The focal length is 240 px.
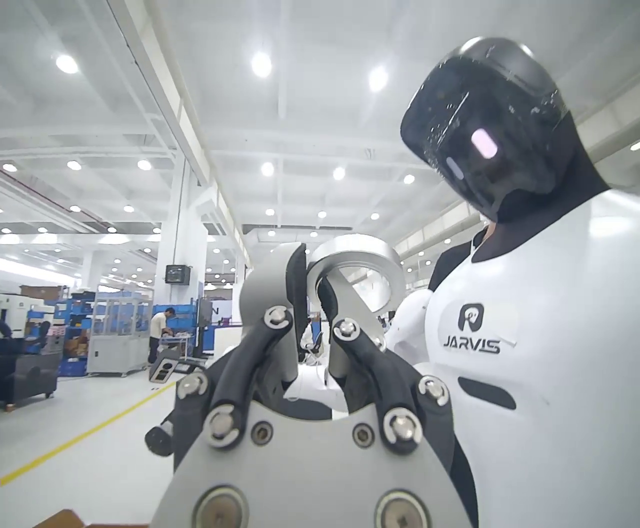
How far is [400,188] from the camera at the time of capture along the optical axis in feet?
21.024

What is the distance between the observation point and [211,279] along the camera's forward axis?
25.036ft

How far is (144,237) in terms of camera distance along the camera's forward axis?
22.959 ft

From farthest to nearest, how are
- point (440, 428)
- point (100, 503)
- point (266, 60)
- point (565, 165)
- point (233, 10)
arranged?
point (266, 60) → point (233, 10) → point (100, 503) → point (565, 165) → point (440, 428)

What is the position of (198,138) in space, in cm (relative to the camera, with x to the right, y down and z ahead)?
(-237.4, -271.6, 490.4)

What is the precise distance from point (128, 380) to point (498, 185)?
6.141m

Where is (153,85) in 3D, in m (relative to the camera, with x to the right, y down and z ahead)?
(-2.283, -2.626, 3.251)

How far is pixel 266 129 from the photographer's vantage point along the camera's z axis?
4708 millimetres

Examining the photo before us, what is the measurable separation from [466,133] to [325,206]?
7.107 m

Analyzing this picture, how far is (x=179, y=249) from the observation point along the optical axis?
546.7cm

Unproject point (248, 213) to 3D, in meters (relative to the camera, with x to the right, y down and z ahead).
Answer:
(-2.003, -1.713, 7.602)

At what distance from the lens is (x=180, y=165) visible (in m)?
5.161

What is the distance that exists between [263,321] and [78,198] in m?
8.521

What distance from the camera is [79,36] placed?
2757 millimetres

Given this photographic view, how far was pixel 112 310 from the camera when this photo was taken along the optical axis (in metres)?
5.042

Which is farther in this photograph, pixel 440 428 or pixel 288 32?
pixel 288 32

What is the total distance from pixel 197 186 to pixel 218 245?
7.550 ft

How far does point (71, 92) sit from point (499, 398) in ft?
19.846

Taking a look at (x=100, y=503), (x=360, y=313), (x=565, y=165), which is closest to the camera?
(x=360, y=313)

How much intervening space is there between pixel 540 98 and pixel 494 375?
30.3 centimetres

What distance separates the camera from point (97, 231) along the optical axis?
697.6 cm

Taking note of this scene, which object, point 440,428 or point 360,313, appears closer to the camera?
point 440,428

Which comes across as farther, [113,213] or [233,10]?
[113,213]
